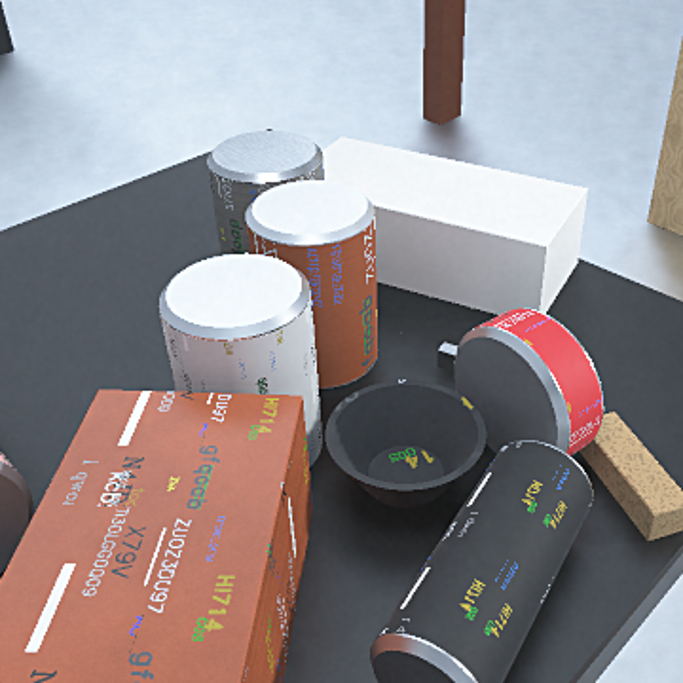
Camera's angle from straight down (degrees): 53
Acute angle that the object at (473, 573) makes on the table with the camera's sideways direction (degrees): 58
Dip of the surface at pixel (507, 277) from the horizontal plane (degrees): 90
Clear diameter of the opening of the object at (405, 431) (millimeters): 76
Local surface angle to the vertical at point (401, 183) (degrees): 90
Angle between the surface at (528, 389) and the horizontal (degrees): 90
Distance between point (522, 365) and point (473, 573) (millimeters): 118
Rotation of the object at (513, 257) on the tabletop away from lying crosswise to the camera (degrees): 30
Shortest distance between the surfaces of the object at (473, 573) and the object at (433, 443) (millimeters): 7
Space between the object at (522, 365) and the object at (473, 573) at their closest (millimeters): 11
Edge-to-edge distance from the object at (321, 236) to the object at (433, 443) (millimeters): 42
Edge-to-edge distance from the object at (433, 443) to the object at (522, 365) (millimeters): 6
